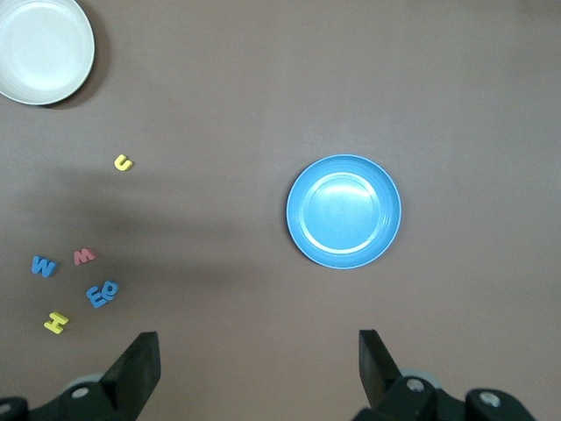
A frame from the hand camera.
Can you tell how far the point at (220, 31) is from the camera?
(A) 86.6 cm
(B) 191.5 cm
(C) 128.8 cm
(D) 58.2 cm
(D)
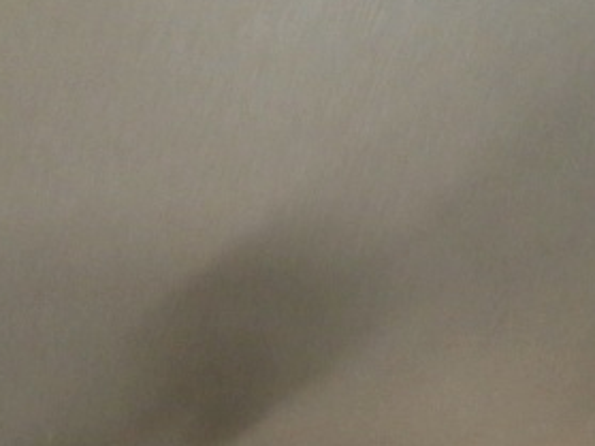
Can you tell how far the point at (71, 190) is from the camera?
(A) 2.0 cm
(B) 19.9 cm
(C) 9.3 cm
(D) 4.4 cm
(B)
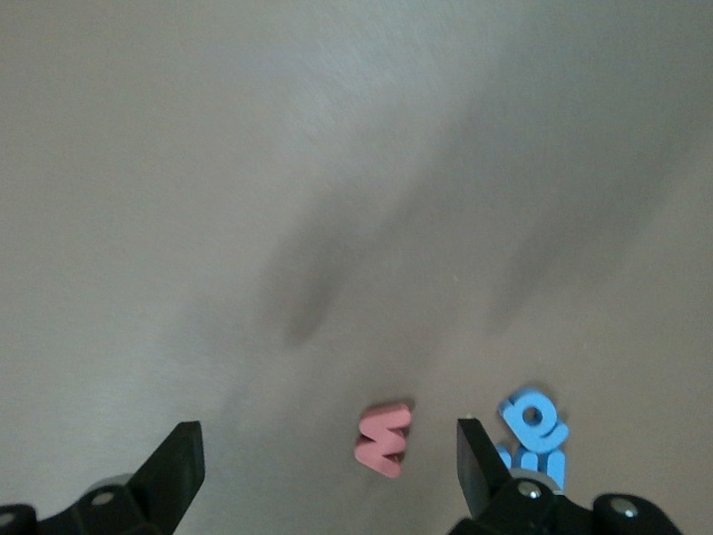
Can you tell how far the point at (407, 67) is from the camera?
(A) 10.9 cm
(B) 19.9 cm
(B)
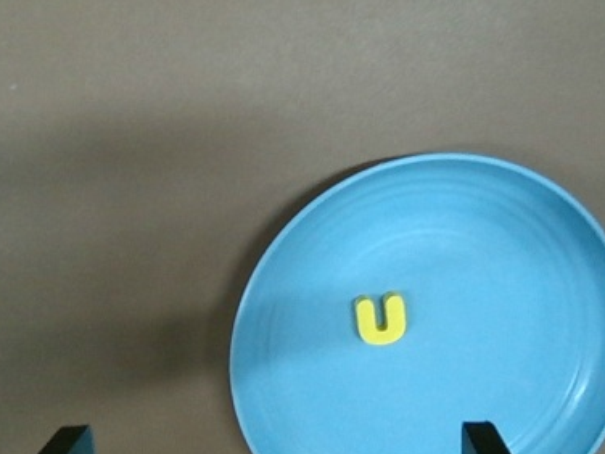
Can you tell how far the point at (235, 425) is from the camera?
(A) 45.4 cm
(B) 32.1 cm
(B)
